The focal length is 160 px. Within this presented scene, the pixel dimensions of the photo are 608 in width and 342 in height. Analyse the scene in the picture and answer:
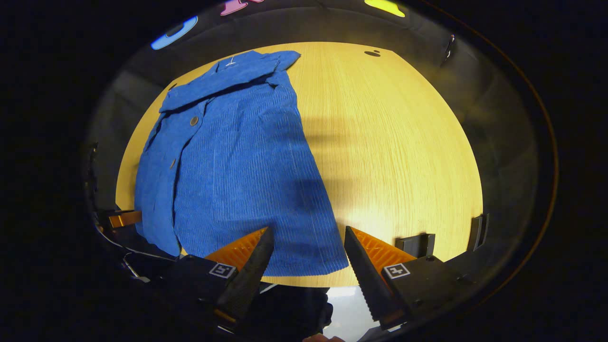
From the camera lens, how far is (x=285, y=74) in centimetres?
24.6

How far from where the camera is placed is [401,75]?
10.04 inches

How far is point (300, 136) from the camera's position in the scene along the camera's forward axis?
201mm

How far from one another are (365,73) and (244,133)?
1.001ft

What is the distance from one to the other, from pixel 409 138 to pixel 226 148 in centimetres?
27.5

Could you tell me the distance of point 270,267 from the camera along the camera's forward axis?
0.472ft

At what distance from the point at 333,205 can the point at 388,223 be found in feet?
0.240

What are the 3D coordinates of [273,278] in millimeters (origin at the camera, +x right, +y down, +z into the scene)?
(-40, 146, 144)

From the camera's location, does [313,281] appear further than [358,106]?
No

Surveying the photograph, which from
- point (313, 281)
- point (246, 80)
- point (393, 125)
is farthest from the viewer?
point (246, 80)

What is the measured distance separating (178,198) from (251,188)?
0.424 ft

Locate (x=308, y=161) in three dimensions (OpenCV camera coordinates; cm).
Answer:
(0.4, -1.8, 18.7)

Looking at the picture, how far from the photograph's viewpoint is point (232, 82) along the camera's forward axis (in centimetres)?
23.1

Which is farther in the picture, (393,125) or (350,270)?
(393,125)

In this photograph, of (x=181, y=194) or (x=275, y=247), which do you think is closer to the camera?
(x=275, y=247)

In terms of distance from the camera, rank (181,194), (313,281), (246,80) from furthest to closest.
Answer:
(246,80), (181,194), (313,281)

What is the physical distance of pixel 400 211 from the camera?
15.7cm

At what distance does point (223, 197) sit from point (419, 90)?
1.510 ft

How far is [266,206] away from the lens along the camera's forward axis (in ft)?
0.551

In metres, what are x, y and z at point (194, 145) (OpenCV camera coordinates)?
(-0.180, -0.054, 0.195)

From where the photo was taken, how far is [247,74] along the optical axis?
237 millimetres

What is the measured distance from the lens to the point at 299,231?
0.158 m

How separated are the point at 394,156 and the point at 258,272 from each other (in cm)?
21.4
